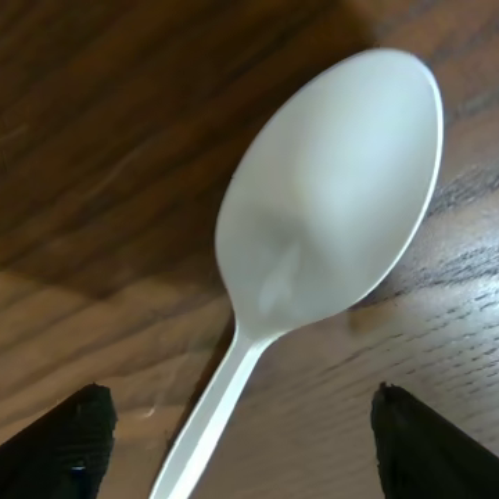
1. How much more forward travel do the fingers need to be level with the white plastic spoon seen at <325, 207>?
roughly 0.015 m
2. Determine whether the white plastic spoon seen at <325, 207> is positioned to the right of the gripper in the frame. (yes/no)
yes
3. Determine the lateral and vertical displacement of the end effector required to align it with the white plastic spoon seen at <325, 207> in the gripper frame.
0.019 m to the right, 0.040 m up
